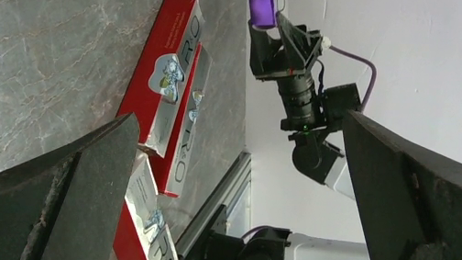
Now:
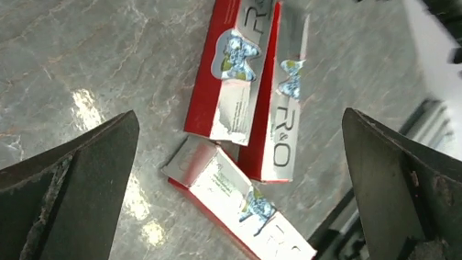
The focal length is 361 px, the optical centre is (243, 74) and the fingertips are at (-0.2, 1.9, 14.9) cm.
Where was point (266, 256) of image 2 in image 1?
out of view
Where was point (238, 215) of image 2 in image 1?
[145, 222]
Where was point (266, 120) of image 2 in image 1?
[177, 139]
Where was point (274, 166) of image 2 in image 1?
[174, 181]
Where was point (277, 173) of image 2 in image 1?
[174, 187]
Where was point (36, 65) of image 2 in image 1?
[17, 33]
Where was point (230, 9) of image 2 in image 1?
[172, 37]
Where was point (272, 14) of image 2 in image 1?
[195, 51]
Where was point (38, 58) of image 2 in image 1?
[21, 26]
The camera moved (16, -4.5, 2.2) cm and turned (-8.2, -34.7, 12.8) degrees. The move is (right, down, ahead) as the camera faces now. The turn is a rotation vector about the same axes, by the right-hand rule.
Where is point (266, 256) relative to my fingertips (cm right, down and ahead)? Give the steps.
Same point in image 1: out of view, so can't triangulate
Estimated depth ~ 35.9 cm
Right of the camera = (x - centre x) * depth / focal length = (266 - 243) * 35.9 / 361 = 2.3 cm
Down from the camera = (y - centre y) * depth / focal length = (256 - 74) * 35.9 / 361 = 18.1 cm
From the fingertips = (right, down, depth) - fingertips = (2.3, 18.1, 35.9) - (-0.2, 1.9, 14.9) = (2.5, 16.2, 21.0) cm
Between the fingers? no
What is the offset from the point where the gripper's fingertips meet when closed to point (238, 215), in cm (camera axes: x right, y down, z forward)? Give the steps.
Same point in image 1: (145, 222)
Lens distortion: small
Corrected for the turn = (145, 222) rotated by (8.2, 34.7, -12.8) degrees = (399, 162)
Disparity in x = 399 - 238 = 161 px
Pixels from centre = 399 - 243 = 156 px
Depth = (focal length * move right - pixels from centre * move ahead) / disparity = (361 * 16 - 156 * 2.2) / 161 = (5776 - 343.2) / 161 = 5432.8 / 161 = 33.7 cm
Right of the camera = (x - centre x) * depth / focal length = (238 - 243) * 33.7 / 361 = -0.5 cm
Down from the camera = (y - centre y) * depth / focal length = (215 - 74) * 33.7 / 361 = 13.2 cm
From the fingertips = (right, down, depth) - fingertips = (-0.5, 13.2, 33.7) - (-0.2, 1.9, 14.9) = (-0.3, 11.3, 18.8) cm
Between the fingers? no
